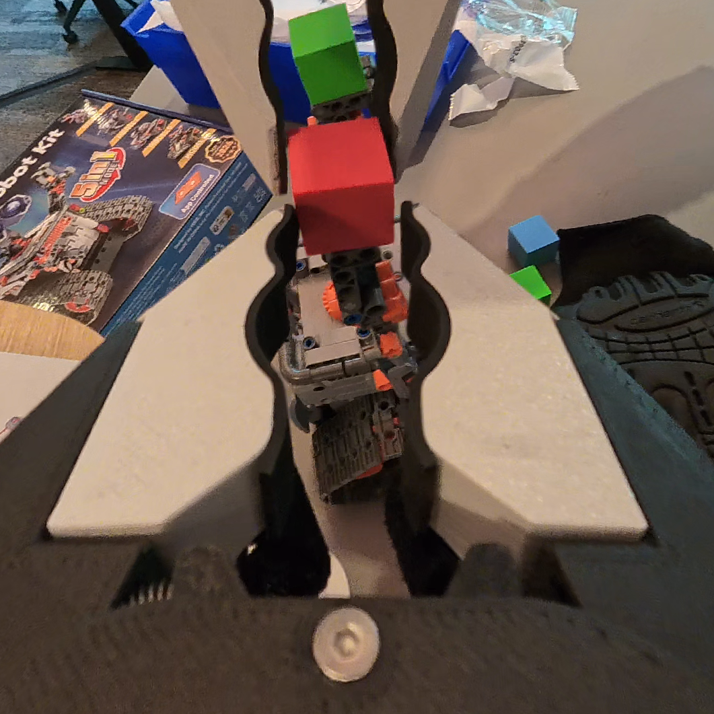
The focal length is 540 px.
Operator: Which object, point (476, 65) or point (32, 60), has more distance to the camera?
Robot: point (32, 60)
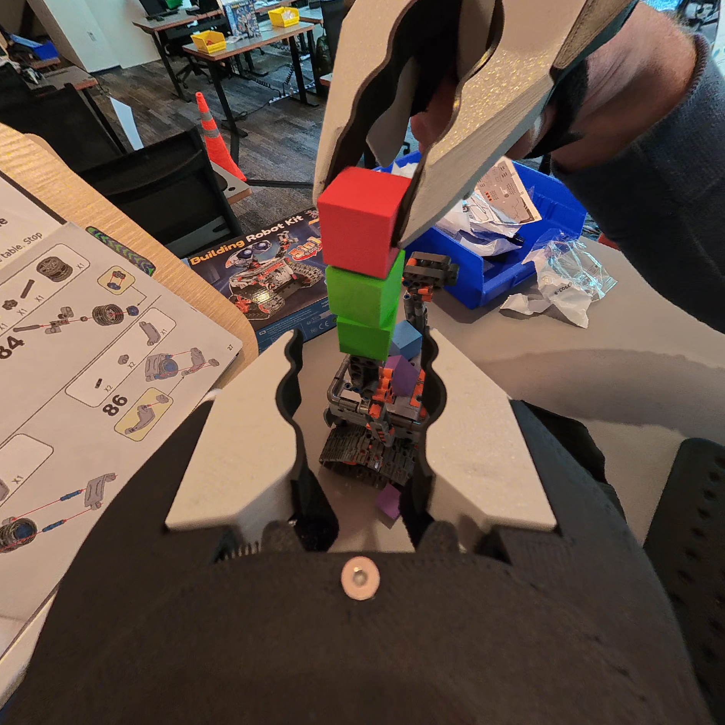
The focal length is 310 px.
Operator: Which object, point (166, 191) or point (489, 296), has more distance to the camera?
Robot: point (166, 191)
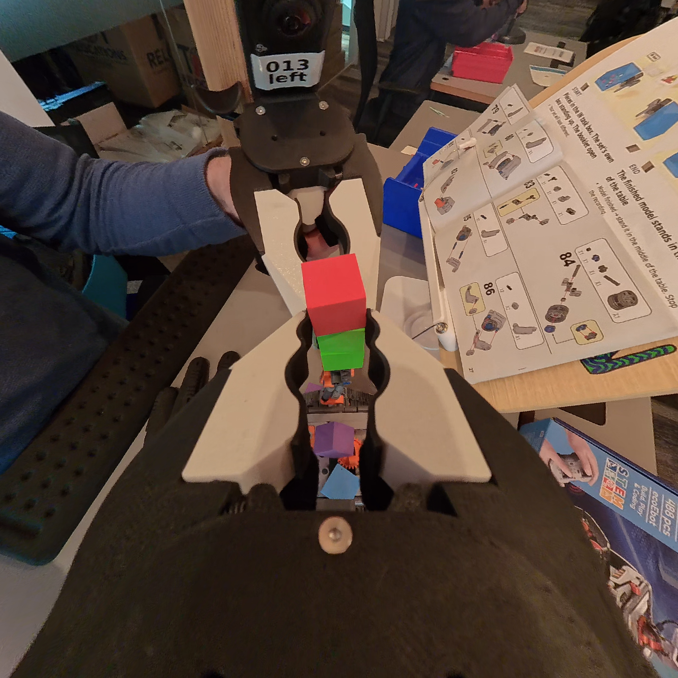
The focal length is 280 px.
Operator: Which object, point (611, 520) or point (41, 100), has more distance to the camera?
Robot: point (41, 100)
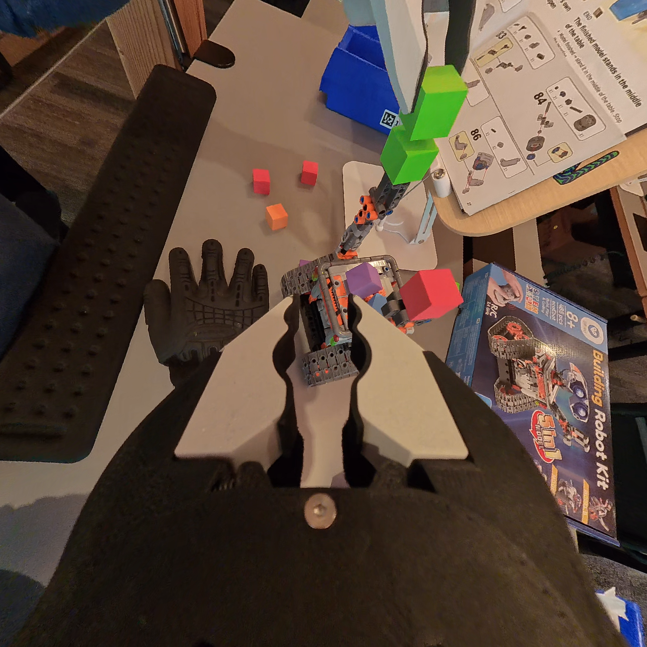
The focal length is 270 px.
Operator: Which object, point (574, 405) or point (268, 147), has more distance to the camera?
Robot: point (268, 147)
